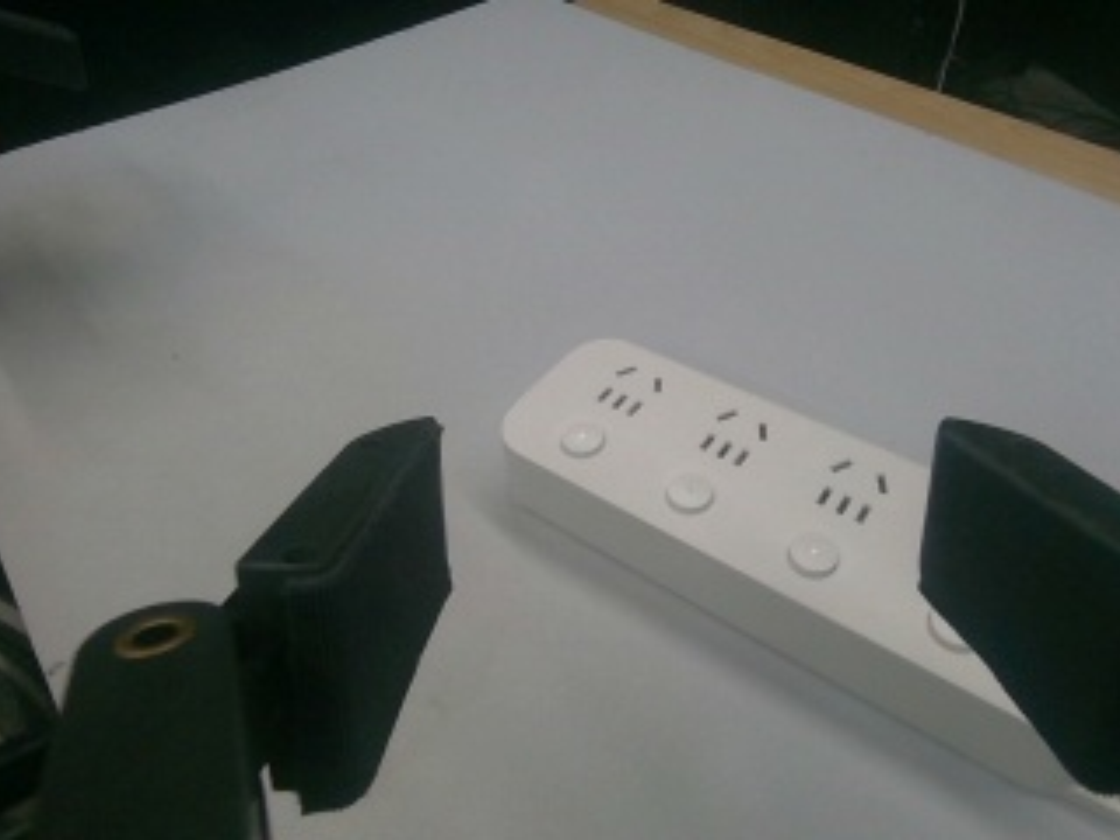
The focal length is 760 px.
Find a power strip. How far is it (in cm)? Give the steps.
Location: (733, 498)
Opposite edges: (800, 659), (910, 464)
Apparent size = √((910 − 800)² + (659 − 464)²) = 224 px
True size ≈ 7.2 cm
Distance from the camera = focal length × true size ÷ apparent size = 760 × 7.2 ÷ 224 = 24.4 cm
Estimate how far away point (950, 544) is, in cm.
9.5
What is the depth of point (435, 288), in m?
0.373
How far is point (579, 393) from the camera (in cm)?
27.2
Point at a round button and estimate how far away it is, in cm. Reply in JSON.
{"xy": [810, 551], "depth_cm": 22.1}
